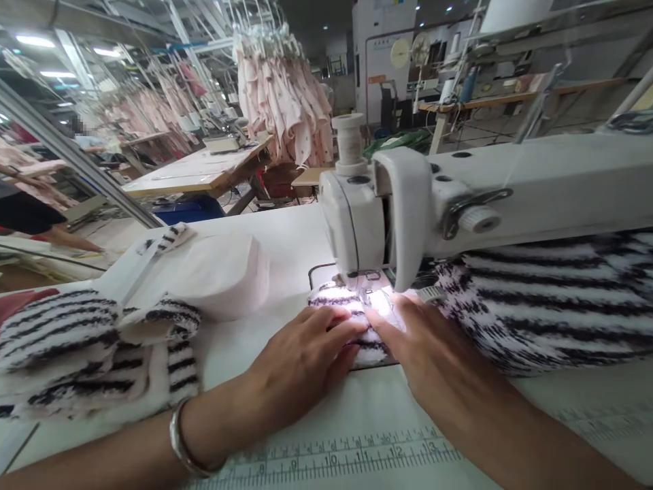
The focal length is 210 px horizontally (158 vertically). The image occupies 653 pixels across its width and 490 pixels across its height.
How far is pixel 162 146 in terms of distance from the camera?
3.913 m

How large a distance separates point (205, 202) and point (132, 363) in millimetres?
1206

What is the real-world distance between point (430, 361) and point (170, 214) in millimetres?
1446

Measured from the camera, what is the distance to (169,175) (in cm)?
107.3

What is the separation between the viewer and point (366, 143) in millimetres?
2856

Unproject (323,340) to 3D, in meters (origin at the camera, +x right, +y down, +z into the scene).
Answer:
(-0.003, 0.109, 0.185)

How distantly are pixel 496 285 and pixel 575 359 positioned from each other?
0.204ft

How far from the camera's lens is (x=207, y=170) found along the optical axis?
102.2 cm

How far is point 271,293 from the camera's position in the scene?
31.2 centimetres

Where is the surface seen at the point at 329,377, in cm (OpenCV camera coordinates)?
(0.2, 14.9, 18.3)

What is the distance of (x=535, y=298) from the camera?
14.8cm

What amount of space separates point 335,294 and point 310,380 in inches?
4.82

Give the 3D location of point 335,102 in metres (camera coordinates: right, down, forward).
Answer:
(0.214, -4.513, 5.002)

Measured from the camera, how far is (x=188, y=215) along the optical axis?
3.846 ft

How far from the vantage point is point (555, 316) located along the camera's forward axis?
0.138 metres

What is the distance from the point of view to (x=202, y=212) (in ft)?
3.947
